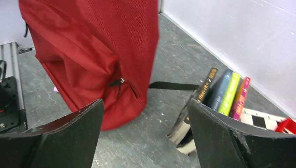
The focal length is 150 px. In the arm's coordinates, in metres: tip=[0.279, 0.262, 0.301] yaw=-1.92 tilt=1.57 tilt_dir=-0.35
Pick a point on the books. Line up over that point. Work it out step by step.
Books: at (223, 93)
Where the gripper would land: (137, 165)
Gap right in the image ≈ 0.190 m
Gap up in the image ≈ 0.124 m
Image right, in the arm's axes = (cos(yaw), sin(yaw)) = (cos(-1.92), sin(-1.92)) = (-0.342, -0.940)
Image up, in the arm's axes = (-sin(yaw), cos(yaw)) = (0.940, -0.342)
Move = gap right · image right + gap up · image up = 0.190 · (-0.342, -0.940) + 0.124 · (0.940, -0.342) = (0.052, -0.221) m
Goal = tip + move = (0.279, 0.262) + (0.052, -0.221) = (0.331, 0.041) m
Distance to move = √(0.052² + (-0.221)²) = 0.227 m
Already lined up (within 0.02 m)? 0.227 ≥ 0.02, so no
